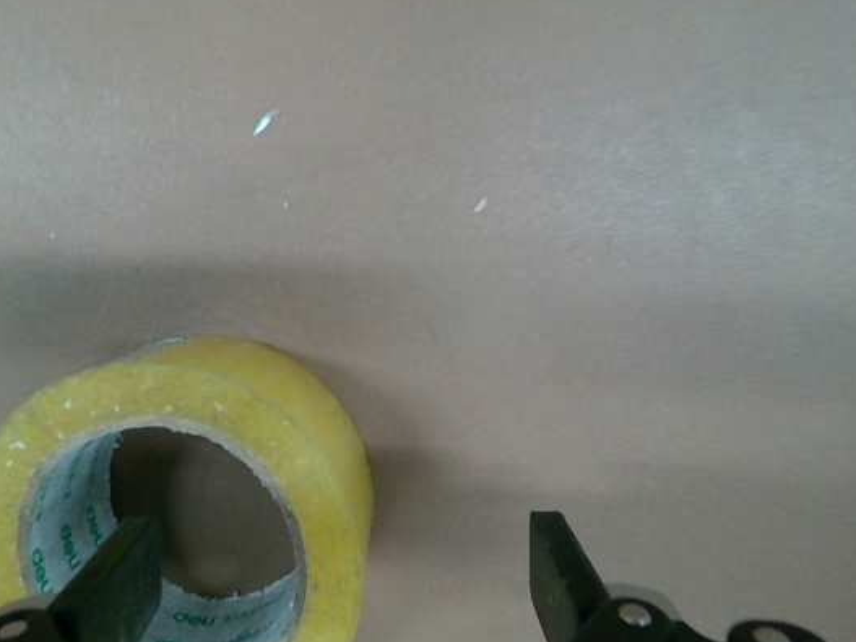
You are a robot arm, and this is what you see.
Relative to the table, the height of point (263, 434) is 46 mm.
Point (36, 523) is 39 mm above the table.
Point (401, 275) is 0 mm above the table.
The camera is 191 mm above the table.
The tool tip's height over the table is 33 mm.
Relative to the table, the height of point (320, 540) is 45 mm.
